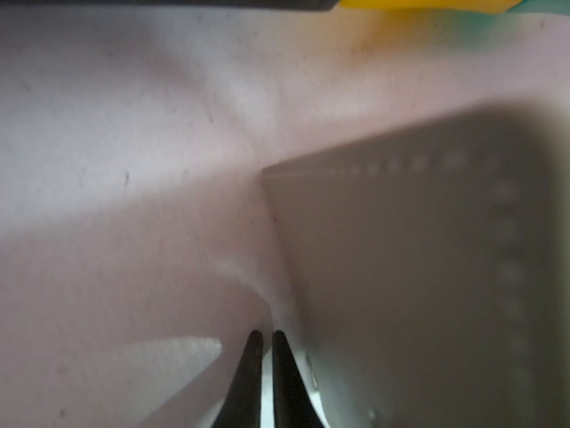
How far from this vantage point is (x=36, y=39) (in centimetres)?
5.8

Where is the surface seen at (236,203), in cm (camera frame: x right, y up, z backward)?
(-1.9, 0.4, -9.1)

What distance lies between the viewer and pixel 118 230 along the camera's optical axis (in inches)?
2.81

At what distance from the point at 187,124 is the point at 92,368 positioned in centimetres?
7.9

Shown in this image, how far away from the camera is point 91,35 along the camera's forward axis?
6.4 centimetres

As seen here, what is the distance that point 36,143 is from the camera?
5.9 cm

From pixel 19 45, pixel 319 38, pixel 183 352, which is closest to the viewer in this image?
pixel 19 45

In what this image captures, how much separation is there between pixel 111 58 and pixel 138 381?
0.315 feet

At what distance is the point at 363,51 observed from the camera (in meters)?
0.121

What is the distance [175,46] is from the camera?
76mm

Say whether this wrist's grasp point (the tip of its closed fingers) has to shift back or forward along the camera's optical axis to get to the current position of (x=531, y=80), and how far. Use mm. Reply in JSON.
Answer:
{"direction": "forward", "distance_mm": 129}

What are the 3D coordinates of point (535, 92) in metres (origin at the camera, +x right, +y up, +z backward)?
(0.219, 0.101, -0.228)

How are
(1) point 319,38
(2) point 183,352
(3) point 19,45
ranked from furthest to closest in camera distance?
(1) point 319,38 > (2) point 183,352 > (3) point 19,45

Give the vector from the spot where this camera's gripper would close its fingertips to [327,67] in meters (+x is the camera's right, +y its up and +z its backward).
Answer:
(0.028, 0.112, -0.015)

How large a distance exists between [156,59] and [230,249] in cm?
6.5

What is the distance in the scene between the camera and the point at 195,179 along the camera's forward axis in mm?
83

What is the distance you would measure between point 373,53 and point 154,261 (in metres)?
0.135

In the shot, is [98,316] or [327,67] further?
[327,67]

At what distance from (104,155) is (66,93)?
0.057ft

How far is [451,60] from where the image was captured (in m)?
0.160

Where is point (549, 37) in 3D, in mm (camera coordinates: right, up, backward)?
(240, 152, -238)

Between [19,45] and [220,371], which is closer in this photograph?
[19,45]

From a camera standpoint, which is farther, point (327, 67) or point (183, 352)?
point (327, 67)

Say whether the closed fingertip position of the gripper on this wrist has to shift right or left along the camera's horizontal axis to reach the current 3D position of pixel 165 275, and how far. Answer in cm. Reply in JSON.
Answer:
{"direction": "left", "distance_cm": 3.2}

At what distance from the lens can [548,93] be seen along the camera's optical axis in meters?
0.242

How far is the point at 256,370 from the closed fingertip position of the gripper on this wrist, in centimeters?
2.3

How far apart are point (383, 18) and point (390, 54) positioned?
0.017 metres
